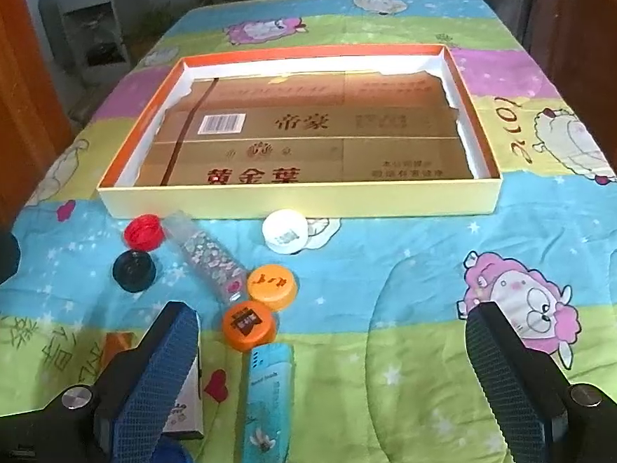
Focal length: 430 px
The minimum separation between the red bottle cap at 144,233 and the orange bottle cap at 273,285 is 8.1 centimetres.
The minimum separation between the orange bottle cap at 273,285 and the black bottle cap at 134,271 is 6.8 centimetres.
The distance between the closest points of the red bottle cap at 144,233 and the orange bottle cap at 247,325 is 8.6 centimetres.
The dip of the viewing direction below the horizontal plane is 47 deg.
